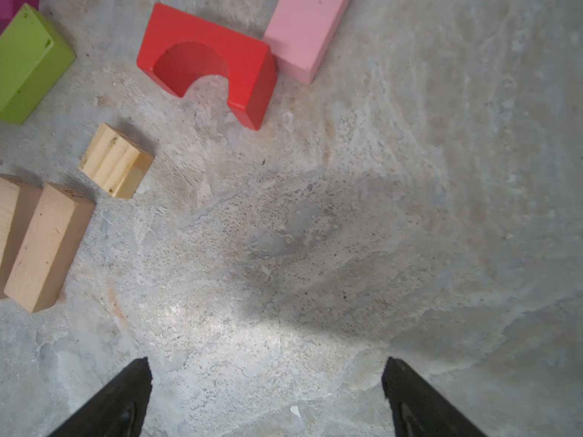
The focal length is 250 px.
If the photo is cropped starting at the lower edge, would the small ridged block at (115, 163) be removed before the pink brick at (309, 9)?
Yes.
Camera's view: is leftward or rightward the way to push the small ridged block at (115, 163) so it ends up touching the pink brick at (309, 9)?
Rightward.
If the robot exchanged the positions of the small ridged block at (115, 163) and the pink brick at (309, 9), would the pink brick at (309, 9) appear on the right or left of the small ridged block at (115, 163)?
Left.
